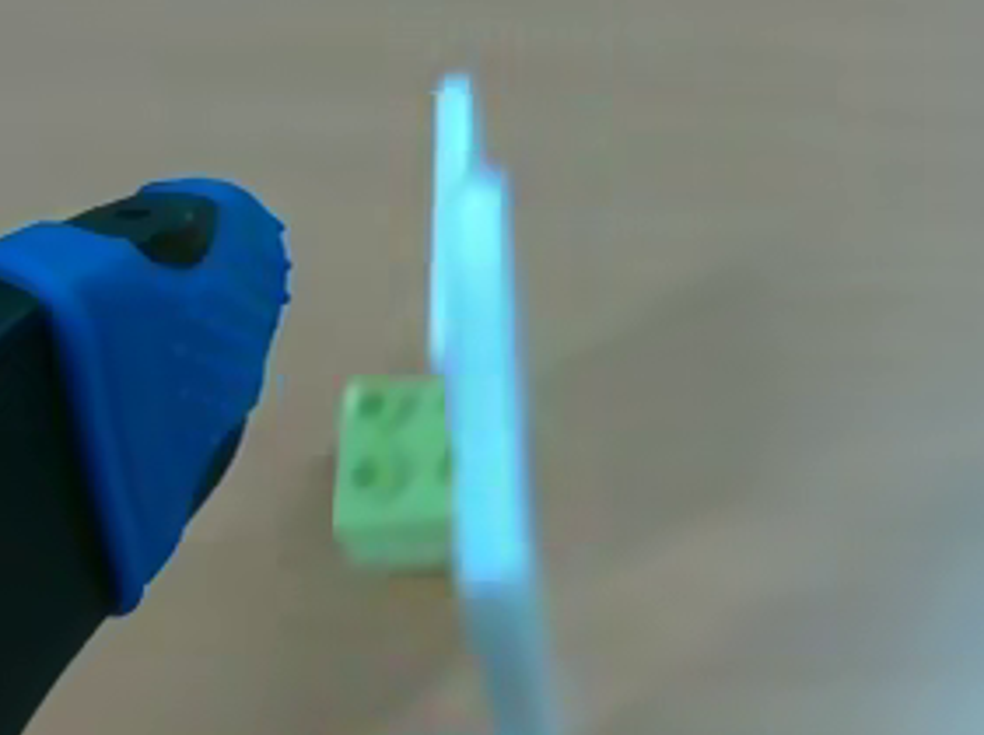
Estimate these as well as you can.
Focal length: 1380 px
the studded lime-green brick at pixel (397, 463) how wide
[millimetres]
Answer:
22
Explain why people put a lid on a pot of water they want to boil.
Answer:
A lid traps heat and steam, so the water boils sooner.
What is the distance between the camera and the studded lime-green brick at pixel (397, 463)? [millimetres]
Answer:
275
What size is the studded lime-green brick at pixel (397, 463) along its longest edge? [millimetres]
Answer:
39
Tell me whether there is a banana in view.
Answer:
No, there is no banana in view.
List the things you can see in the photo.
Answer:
I can see a blue and black gripper finger, a green block with round marks on top, and a thin pale-blue upright object on a brownish-grey surface.
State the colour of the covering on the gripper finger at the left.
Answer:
The covering on the gripper finger is blue.
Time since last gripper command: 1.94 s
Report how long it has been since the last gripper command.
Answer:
It has been 1.94 s since the last gripper command.
